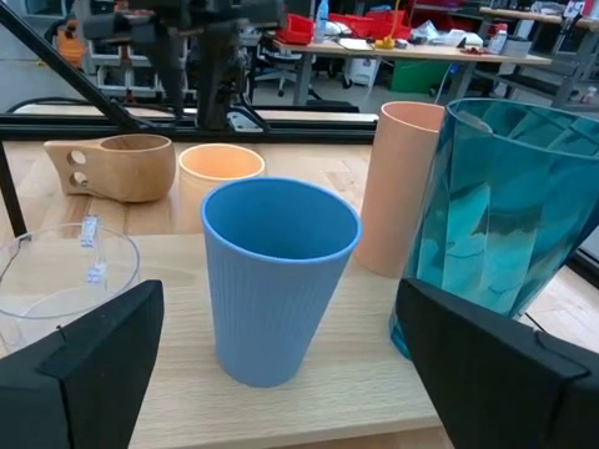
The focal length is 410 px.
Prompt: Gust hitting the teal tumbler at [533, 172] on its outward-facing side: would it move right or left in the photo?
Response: Left

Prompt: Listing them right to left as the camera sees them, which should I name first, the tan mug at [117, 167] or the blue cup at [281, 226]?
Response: The blue cup

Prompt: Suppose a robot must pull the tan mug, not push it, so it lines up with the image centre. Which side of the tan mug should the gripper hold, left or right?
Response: Right

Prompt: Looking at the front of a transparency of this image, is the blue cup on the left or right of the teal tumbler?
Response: Left

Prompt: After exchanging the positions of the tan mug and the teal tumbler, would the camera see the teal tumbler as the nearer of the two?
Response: No

